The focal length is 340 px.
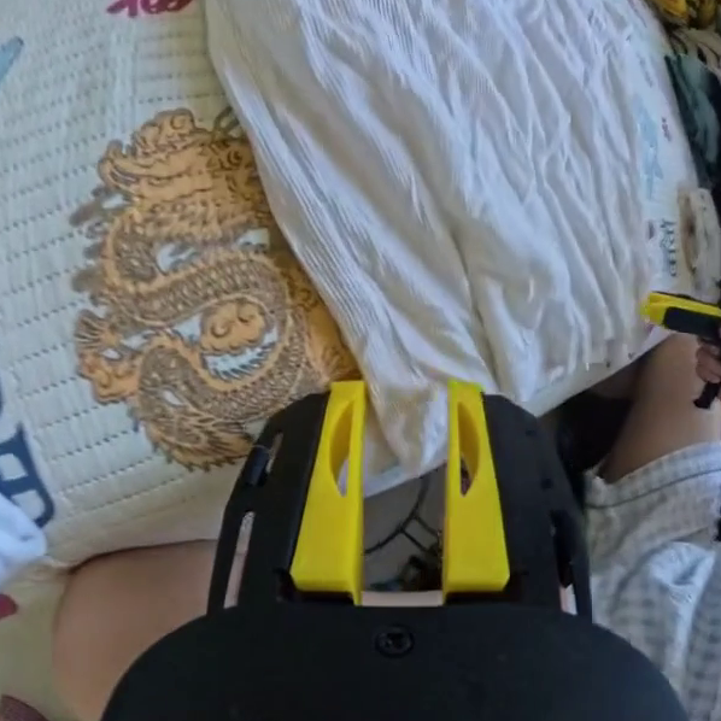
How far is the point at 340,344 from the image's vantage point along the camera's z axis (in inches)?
7.60

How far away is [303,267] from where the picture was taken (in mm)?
174

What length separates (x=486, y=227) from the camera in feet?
0.700

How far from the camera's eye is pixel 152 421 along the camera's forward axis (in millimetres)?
148

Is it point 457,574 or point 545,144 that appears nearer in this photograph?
point 457,574

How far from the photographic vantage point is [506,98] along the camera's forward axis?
218 mm

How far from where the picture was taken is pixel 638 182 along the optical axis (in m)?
0.324

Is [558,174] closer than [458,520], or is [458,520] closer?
[458,520]

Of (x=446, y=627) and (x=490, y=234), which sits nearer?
(x=446, y=627)

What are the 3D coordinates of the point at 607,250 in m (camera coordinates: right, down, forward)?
(0.264, -0.124, 0.294)

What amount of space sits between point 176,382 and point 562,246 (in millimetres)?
310

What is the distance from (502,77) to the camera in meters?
0.213

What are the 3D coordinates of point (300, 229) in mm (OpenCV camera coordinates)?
(-32, -68, 169)

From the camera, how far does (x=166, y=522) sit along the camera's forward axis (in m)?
0.161

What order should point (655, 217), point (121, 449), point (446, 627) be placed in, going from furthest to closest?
point (655, 217) → point (121, 449) → point (446, 627)

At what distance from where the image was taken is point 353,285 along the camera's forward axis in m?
0.183

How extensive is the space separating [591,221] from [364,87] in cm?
25.8

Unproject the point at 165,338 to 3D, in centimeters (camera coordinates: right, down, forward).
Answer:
(-9.4, -1.1, 15.0)

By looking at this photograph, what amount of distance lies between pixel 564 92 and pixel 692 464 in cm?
54.1

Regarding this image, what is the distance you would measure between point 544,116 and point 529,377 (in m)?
0.247

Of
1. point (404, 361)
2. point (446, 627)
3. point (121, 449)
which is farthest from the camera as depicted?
point (404, 361)

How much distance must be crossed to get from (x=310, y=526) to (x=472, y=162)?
0.242 meters

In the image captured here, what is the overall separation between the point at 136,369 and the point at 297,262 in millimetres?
98
